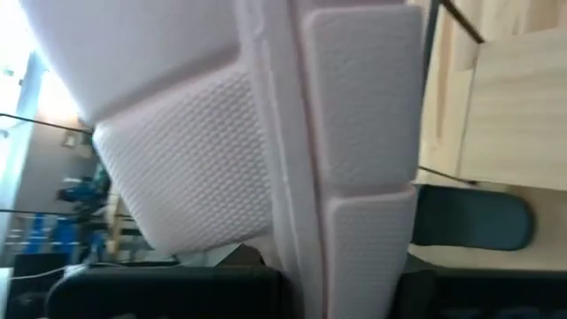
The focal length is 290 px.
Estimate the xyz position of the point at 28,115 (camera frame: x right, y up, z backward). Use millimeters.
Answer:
(-2865, 519, -3171)

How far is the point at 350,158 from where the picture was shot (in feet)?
0.20

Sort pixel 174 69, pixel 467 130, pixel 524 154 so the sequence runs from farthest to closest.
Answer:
pixel 467 130 → pixel 524 154 → pixel 174 69

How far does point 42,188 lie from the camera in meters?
3.07

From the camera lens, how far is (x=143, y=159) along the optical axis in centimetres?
6.3

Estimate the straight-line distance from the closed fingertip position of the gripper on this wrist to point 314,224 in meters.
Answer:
0.05

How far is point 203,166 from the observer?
6.2 centimetres

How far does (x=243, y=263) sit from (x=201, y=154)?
25mm

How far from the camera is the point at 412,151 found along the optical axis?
0.06 meters

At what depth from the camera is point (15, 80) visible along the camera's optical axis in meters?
3.20

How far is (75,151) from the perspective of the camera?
3.29m

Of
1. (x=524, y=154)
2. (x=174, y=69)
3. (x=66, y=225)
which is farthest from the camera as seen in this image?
(x=66, y=225)

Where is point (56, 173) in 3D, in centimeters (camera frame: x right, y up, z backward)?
(-254.4, -12.4, -315.4)

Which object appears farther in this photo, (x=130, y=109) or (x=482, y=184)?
(x=482, y=184)

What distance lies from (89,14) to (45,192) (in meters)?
3.96

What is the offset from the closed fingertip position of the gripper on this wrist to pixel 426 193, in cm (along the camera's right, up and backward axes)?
(19.9, -2.8, -31.4)

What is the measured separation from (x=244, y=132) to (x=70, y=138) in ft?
13.30

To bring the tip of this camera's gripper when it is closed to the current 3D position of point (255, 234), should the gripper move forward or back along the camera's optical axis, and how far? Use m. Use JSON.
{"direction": "back", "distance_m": 0.043}

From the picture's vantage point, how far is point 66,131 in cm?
326.2

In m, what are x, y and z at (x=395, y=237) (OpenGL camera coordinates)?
(0.024, -0.017, -0.063)

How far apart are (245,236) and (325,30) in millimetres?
47

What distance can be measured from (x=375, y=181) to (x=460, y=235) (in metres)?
0.42

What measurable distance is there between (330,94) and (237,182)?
27 mm

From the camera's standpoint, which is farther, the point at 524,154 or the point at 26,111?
the point at 26,111

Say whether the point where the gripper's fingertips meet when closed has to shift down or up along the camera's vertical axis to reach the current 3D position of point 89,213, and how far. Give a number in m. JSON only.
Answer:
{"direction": "down", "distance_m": 0.512}

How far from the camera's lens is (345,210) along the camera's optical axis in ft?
0.20

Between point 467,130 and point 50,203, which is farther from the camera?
point 50,203
